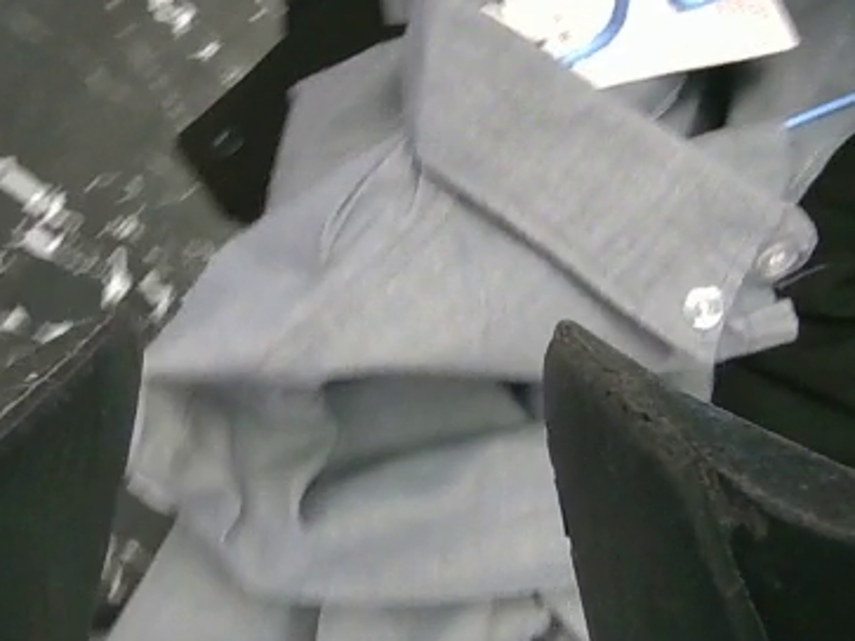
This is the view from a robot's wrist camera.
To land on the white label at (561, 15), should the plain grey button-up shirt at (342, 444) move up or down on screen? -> Up.
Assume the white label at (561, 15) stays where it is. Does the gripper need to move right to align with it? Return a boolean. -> True
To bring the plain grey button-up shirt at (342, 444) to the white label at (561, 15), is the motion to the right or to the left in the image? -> Right.
